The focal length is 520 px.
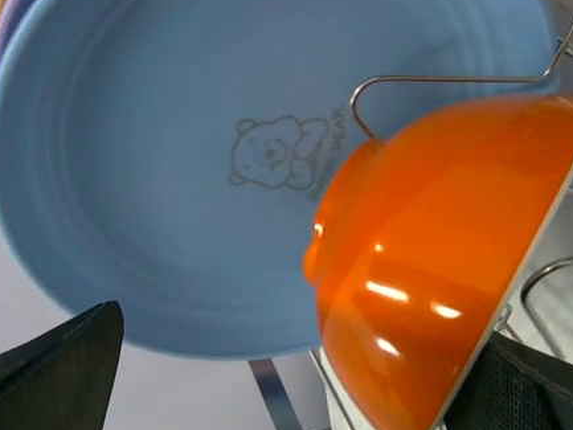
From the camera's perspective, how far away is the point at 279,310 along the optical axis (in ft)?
0.784

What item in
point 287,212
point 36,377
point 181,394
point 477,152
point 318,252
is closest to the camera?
point 36,377

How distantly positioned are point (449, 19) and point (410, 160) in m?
0.055

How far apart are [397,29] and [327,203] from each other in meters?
0.058

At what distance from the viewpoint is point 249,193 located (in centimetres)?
20.8

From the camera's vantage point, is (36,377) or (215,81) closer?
(36,377)

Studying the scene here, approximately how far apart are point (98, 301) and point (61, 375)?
0.096 m

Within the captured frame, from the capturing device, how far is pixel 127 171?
186 mm

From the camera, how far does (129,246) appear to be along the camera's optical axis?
0.206m

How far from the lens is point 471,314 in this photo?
0.366 ft

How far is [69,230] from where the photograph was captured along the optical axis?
18.7 cm

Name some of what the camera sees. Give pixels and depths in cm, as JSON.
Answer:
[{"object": "blue plate", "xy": [237, 115], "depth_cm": 18.3}, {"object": "orange bowl", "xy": [436, 274], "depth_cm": 11.9}]

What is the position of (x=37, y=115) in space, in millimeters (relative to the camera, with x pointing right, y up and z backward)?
(-72, 29, -149)

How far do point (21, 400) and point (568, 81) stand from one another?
0.207 metres

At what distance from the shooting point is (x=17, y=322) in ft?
1.435

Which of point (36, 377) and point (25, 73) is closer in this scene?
point (36, 377)

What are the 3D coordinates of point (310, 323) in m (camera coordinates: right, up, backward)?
(0.011, -0.051, -0.241)

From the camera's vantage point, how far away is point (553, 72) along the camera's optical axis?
173mm
